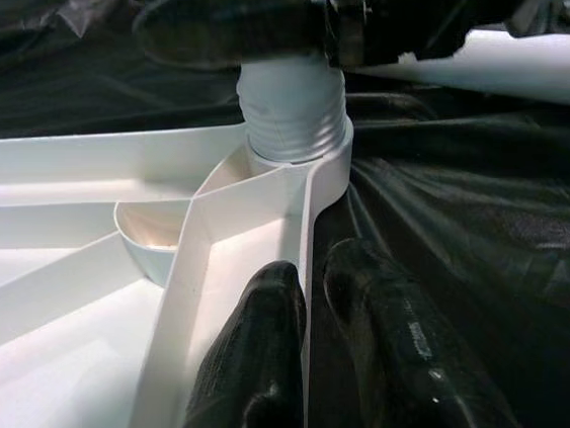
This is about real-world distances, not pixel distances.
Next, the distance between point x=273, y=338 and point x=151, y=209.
About 0.130 metres, straight-line.
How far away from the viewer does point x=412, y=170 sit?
I'd say 0.217 metres.
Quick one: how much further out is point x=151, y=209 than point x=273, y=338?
Roughly 0.114 metres.
